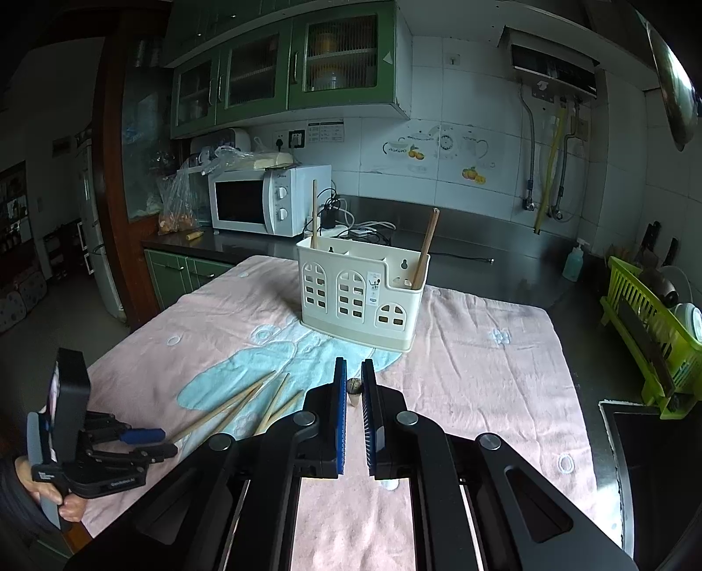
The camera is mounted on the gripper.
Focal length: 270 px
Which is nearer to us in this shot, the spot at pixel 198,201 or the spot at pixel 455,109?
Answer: The spot at pixel 455,109
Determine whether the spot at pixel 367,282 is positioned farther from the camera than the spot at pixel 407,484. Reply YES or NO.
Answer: YES
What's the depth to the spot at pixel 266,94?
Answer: Around 73.5 centimetres
